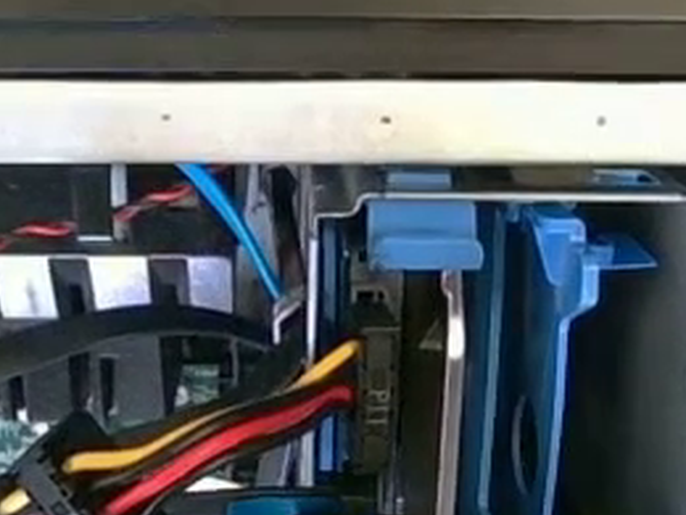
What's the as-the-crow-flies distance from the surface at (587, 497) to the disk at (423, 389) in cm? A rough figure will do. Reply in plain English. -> The 3D distance between the surface at (587, 497) and the disk at (423, 389) comes to 10 cm.
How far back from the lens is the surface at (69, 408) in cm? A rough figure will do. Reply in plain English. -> The surface at (69, 408) appears at a camera distance of 23 cm.
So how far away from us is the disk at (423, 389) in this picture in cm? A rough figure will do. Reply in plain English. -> Judging by eye, the disk at (423, 389) is 17 cm from the camera.
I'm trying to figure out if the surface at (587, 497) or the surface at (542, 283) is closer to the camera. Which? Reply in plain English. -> Comparing the surface at (587, 497) with the surface at (542, 283), the nearer to the camera is the surface at (542, 283).
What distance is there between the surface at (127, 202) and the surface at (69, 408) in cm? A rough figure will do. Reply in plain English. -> The segment joining the surface at (127, 202) and the surface at (69, 408) has a length of 5 cm.
